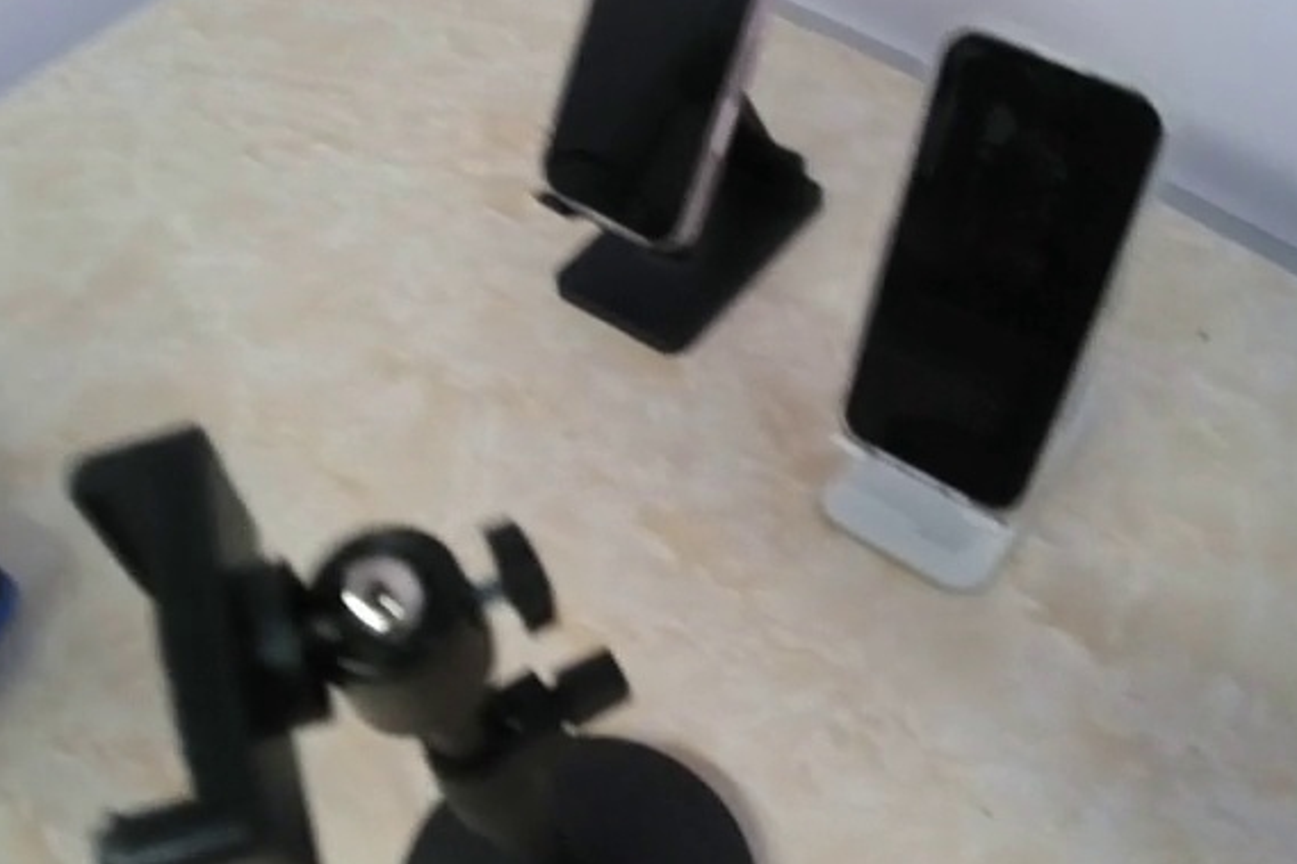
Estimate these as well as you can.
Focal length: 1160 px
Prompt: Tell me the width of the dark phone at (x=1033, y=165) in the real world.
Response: 6.8 cm

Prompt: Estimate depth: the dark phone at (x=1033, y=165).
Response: 32.4 cm

